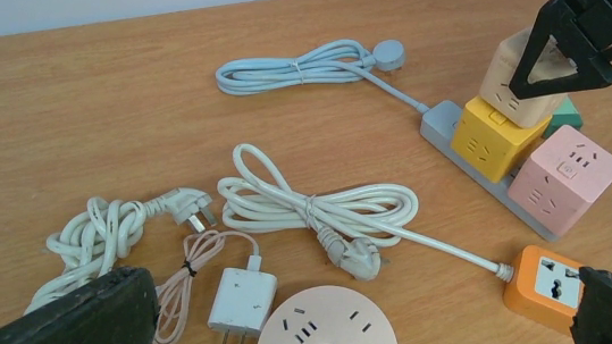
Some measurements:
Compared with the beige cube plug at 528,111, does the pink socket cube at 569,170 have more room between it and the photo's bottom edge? no
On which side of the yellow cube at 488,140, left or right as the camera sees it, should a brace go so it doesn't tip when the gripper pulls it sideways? left
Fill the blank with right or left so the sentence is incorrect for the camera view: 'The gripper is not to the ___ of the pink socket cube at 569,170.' left
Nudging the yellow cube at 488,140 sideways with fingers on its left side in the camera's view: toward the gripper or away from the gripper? away from the gripper
